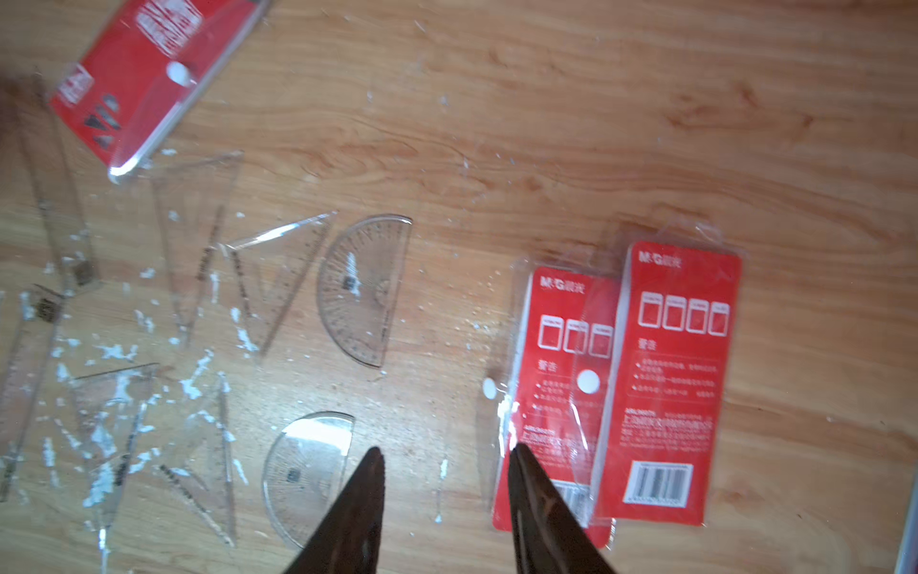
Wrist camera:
I want to know the distance between the gripper fingertips and the ruler seen at (365, 259).
about 15.6 cm

How far the fingers are from the red card seen at (562, 361)?
about 12.8 cm

